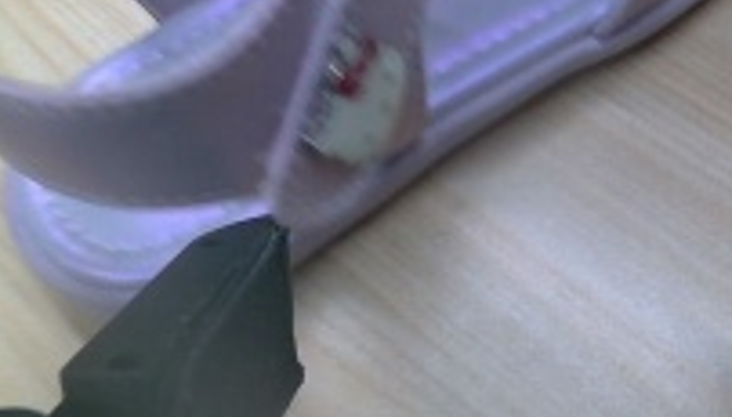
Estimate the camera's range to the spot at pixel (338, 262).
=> 5.4 in
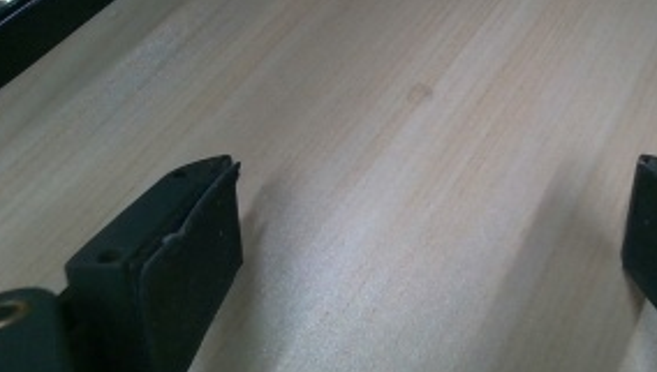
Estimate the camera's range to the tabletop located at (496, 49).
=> 4.9 in
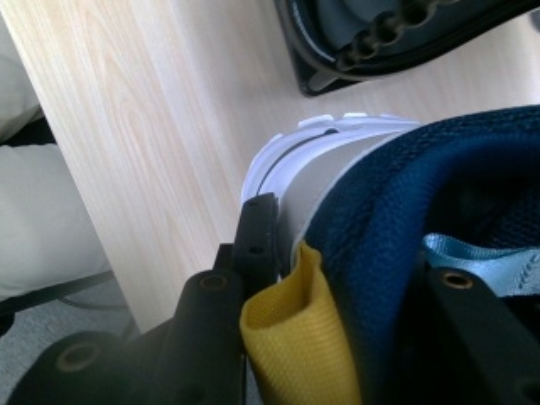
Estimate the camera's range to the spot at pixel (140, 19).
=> 13.2 in
